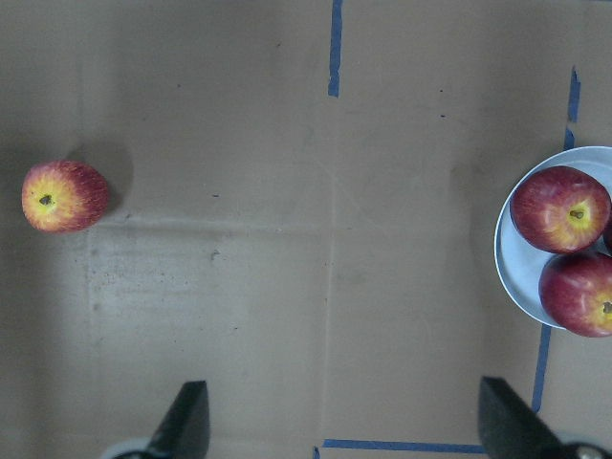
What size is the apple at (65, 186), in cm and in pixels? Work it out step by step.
True size ≈ 6.5 cm
Edge pixels: (65, 160), (65, 231)
Size in the image = 231 - 160 = 71 px
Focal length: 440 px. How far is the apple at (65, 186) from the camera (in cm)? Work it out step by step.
Depth = focal length × true size / size in the image = 440 × 6.5 / 71 = 40.3 cm
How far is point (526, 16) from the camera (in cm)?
42.3
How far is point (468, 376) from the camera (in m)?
0.478
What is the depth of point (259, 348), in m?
0.475
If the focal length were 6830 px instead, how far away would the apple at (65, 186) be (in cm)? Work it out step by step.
Depth = focal length × true size / size in the image = 6830 × 6.5 / 71 = 625.3 cm
